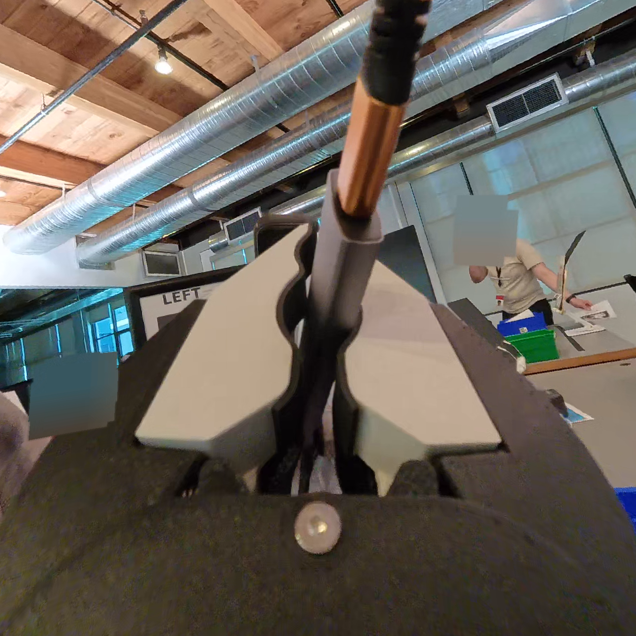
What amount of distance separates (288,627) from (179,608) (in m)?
0.012

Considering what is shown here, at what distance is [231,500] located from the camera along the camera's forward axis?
2.22 inches

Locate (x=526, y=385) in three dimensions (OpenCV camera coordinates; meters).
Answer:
(0.041, 0.012, 0.077)

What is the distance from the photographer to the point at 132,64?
2.758 meters

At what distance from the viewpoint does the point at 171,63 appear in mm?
2831

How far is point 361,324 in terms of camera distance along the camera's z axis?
0.090 metres

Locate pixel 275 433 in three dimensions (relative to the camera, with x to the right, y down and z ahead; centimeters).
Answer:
(-0.8, 2.0, 7.5)

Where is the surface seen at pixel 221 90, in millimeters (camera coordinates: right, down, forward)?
(-912, -2179, 3301)

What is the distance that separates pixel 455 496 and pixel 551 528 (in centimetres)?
1.3

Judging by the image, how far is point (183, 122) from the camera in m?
2.992

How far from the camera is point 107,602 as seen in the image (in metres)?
0.048

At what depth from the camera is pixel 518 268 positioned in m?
2.949

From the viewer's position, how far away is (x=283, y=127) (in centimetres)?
393.5

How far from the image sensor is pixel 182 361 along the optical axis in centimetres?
8.0
